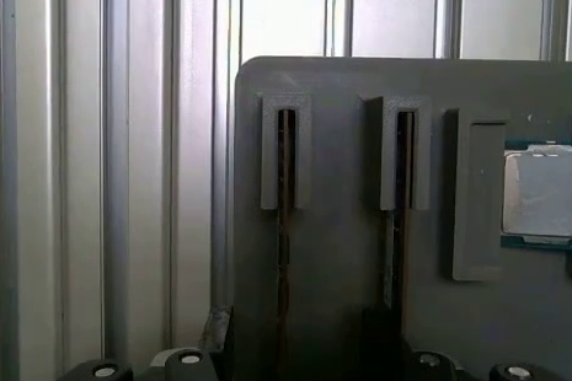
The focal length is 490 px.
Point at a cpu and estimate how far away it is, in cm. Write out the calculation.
Pixel: (555, 193)
Edges: (555, 249), (559, 143)
Size in pixels = √((559 − 555)² + (249 − 143)²) = 106 px
Physical size ≈ 3.6 cm
Distance from the camera = focal length × physical size / size in pixels = 490 × 3.6 / 106 = 16.6 cm
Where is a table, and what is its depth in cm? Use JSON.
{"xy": [17, 116], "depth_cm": 17.2}
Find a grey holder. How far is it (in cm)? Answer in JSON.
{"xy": [336, 98], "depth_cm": 16.7}
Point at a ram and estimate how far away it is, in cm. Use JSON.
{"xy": [284, 240], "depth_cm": 16.8}
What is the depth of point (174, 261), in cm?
17.6
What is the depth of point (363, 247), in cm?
17.1
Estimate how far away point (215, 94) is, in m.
0.172
